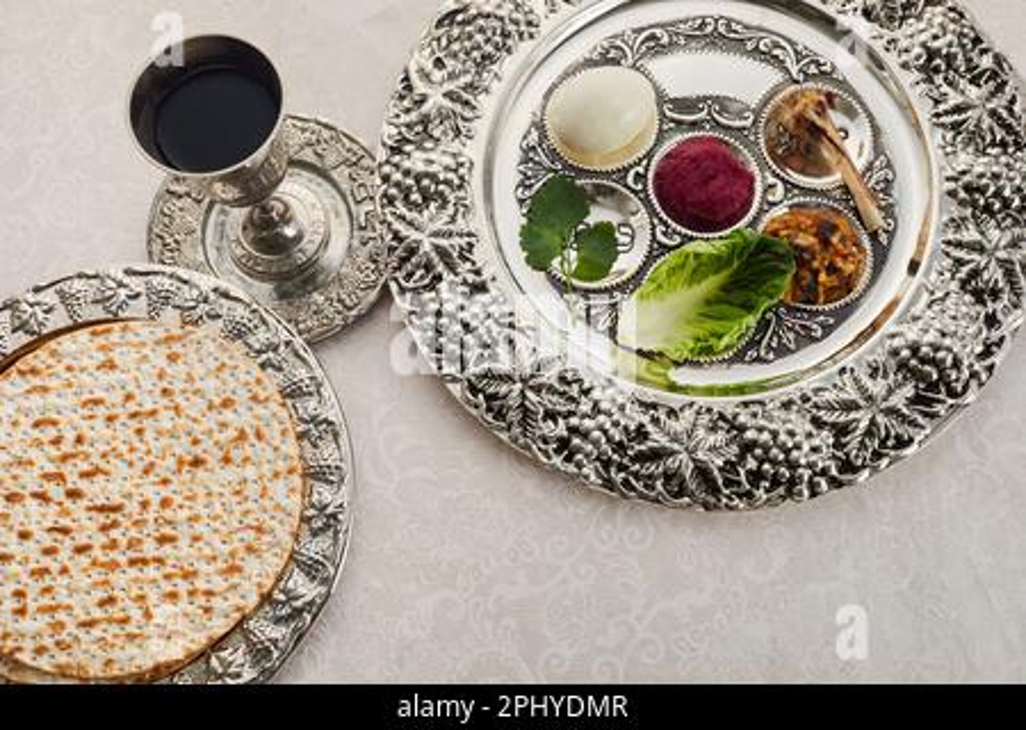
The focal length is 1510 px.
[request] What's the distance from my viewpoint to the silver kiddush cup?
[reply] 71.8 cm
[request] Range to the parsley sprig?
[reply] 74.6 cm
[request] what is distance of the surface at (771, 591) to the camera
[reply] 73.5 cm
